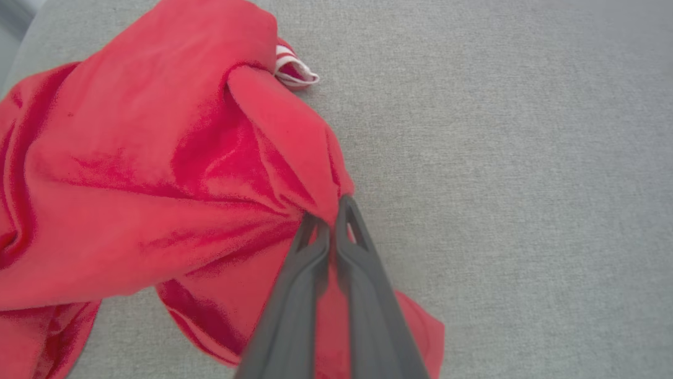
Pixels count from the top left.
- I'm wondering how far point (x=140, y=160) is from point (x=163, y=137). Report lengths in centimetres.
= 1.7
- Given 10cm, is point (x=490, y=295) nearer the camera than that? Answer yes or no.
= no
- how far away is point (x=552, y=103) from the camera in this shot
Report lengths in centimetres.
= 22.5
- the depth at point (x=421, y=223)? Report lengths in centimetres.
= 19.2
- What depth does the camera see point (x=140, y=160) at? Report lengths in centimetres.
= 13.8
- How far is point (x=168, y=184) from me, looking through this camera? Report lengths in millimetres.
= 134
